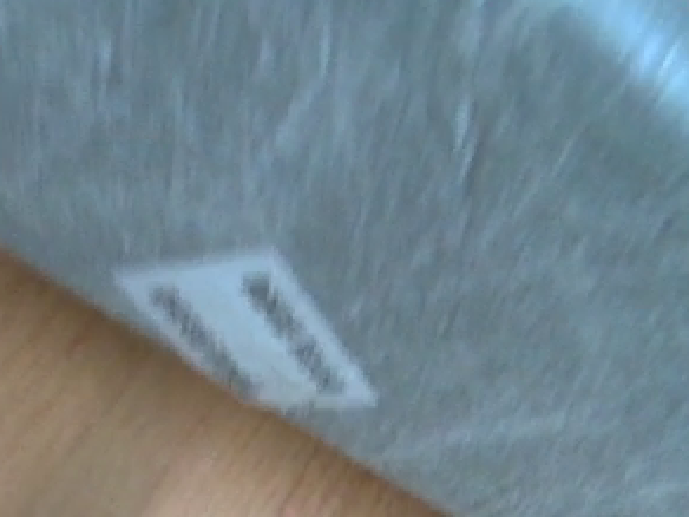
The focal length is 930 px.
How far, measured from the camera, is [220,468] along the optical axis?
130 millimetres

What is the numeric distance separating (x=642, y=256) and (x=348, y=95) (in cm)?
2.8

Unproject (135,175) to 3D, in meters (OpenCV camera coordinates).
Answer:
(-0.019, -0.007, 0.084)

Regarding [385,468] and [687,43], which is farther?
[385,468]

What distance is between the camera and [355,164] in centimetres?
7.7

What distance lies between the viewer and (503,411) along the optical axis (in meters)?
0.102

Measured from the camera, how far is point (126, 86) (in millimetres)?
76

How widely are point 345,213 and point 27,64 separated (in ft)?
0.097

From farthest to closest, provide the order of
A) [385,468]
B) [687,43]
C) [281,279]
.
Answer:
[385,468] → [281,279] → [687,43]

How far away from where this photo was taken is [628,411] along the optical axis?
0.097 m

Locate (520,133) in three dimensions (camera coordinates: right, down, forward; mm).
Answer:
(13, -9, 71)

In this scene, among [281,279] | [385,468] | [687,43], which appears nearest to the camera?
[687,43]

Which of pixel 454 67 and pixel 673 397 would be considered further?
pixel 673 397

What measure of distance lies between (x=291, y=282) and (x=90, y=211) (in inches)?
0.82

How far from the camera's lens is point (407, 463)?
0.384 feet

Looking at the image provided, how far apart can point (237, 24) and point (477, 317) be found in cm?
3.7

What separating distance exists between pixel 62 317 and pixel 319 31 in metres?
0.070

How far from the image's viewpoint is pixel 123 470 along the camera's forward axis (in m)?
0.121

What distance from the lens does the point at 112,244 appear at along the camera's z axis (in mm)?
93

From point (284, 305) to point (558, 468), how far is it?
4.0 cm

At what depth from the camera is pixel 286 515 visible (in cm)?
13.4

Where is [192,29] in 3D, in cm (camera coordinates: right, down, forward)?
(-1.1, -1.7, 7.0)

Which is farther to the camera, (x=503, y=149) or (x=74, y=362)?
(x=74, y=362)
